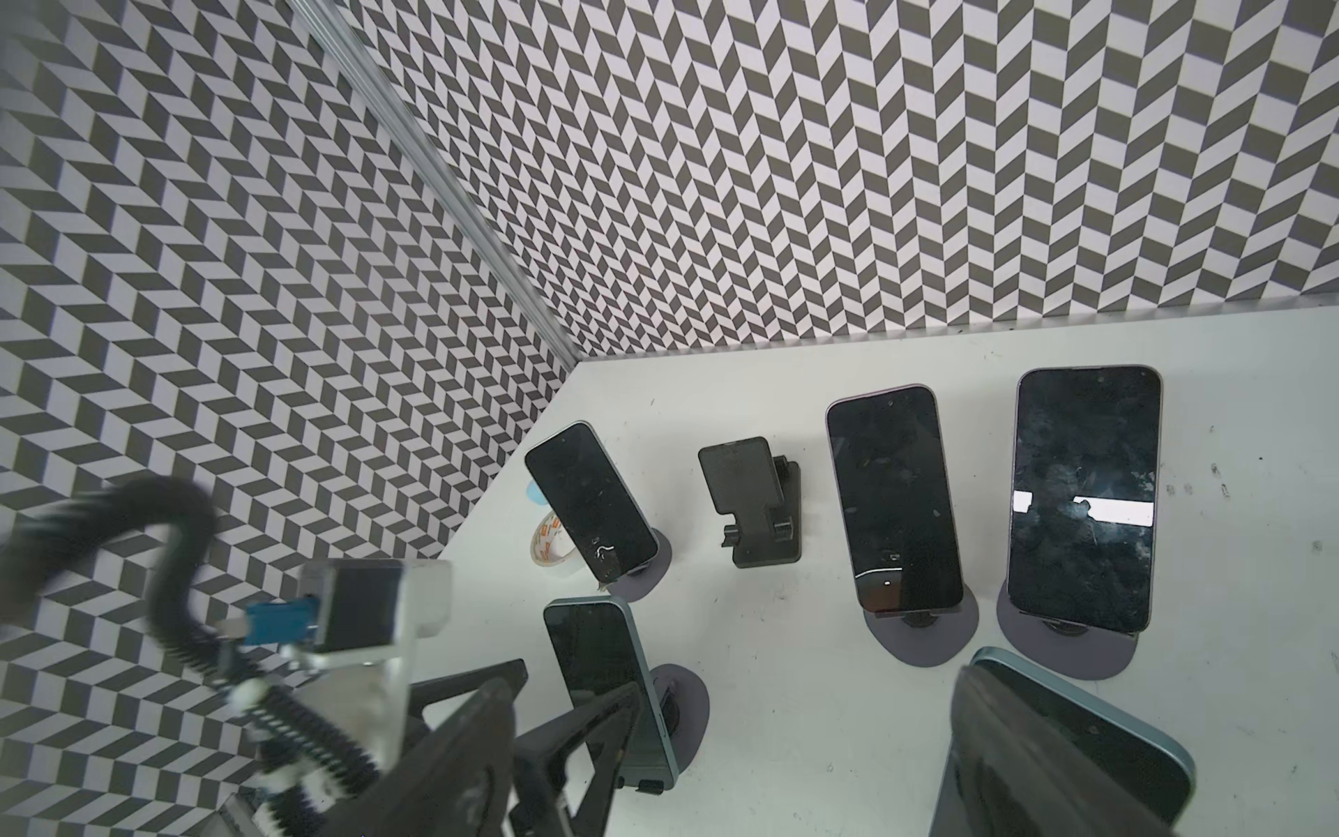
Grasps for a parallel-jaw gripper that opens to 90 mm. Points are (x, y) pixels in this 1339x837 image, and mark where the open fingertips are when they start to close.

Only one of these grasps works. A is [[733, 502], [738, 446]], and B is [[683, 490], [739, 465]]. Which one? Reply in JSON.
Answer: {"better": "A", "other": "finger_hits_object"}

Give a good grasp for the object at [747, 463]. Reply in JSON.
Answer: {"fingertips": [[698, 474], [784, 455]]}

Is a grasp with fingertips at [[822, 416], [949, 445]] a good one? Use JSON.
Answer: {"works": false, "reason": "slips"}

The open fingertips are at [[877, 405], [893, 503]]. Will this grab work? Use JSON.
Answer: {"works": true}

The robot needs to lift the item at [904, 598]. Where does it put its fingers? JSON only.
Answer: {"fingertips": [[817, 450], [959, 432]]}

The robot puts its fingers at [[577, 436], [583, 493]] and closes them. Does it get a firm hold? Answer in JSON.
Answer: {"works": true}

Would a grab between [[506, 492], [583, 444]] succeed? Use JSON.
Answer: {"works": false, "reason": "finger_hits_object"}

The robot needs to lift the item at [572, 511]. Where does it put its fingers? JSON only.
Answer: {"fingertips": [[531, 484], [610, 436]]}

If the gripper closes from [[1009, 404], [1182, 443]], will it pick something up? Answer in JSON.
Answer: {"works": true}

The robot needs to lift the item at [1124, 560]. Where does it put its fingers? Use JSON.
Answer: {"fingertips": [[1001, 465], [1173, 485]]}

